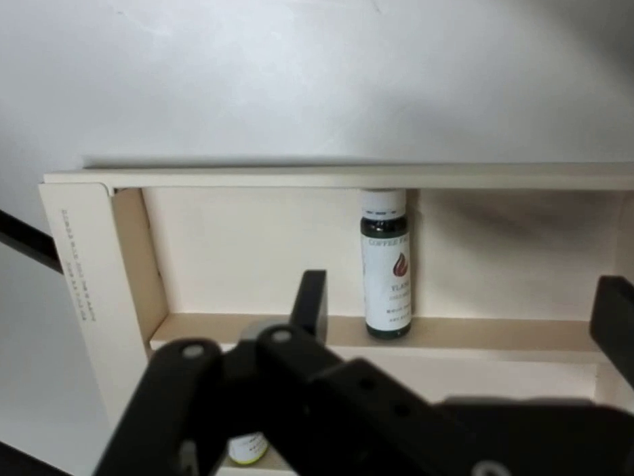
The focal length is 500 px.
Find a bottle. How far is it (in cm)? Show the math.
Position in the image: (384, 229)
Edge pixels: (363, 265), (409, 263)
Span in pixels = sqrt((409 - 363)^2 + (265 - 263)^2) = 46 px
Physical span ≈ 2.3 cm
Distance = focal length * physical span / span in pixels = 500 * 2.3 / 46 = 25.0 cm
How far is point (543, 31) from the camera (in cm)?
21.7
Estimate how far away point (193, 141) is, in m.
0.251
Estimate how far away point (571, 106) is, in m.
0.227
